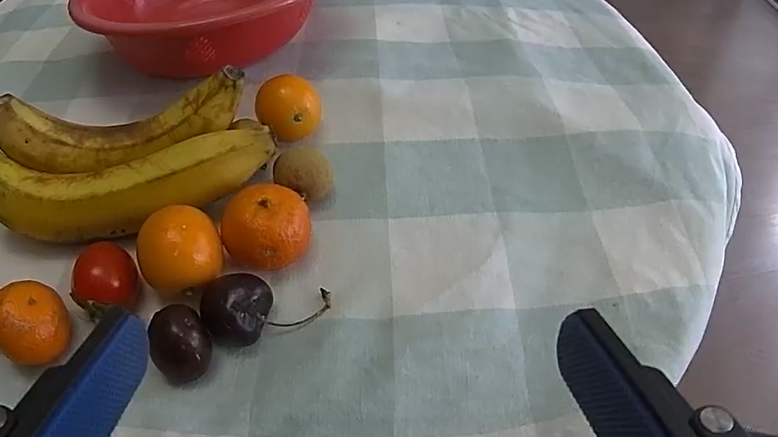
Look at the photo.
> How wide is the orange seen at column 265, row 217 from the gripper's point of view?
38 mm
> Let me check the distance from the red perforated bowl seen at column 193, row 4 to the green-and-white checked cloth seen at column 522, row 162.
292 mm
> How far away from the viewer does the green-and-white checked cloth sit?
259 mm
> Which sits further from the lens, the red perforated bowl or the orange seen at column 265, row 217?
The red perforated bowl
